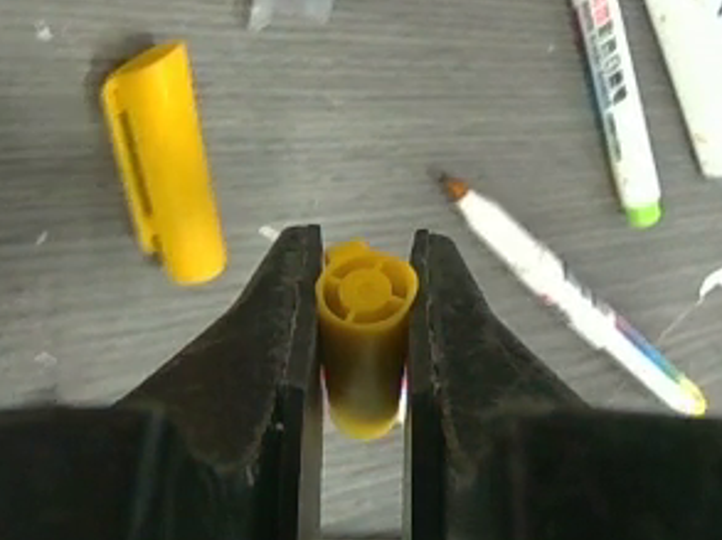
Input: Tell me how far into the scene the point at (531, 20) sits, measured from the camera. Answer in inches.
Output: 8.6 in or so.
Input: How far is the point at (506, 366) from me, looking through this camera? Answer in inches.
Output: About 3.7 in from the camera.
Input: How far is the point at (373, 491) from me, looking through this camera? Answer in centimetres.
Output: About 22.9 cm from the camera.
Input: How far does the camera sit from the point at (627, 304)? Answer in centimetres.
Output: Somewhere near 27.1 cm.
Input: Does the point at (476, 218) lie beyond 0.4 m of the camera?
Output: no
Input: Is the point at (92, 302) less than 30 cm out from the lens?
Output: yes
